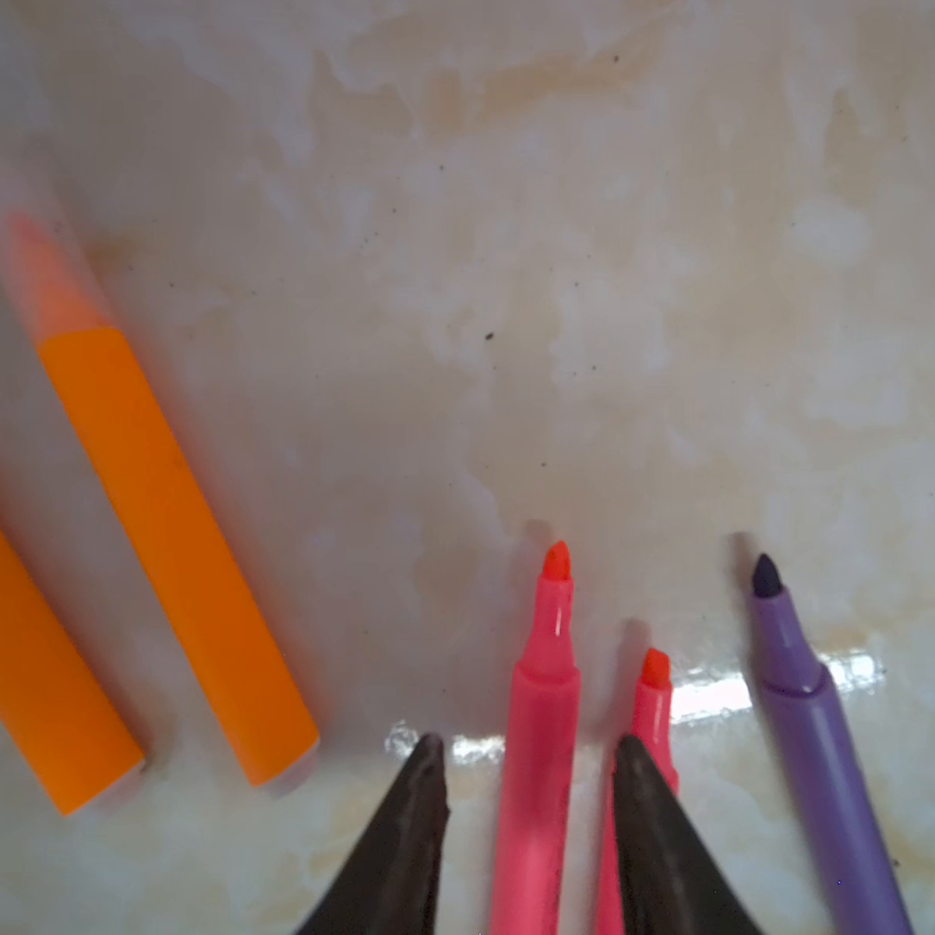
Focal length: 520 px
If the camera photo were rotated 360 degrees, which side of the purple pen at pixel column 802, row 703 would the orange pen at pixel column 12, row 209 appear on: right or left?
left

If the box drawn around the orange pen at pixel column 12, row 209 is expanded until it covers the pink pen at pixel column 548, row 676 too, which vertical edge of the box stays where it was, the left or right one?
left

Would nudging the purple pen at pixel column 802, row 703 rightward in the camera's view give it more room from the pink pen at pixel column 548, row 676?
yes

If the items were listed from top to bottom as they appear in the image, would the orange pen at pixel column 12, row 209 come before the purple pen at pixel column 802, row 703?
yes

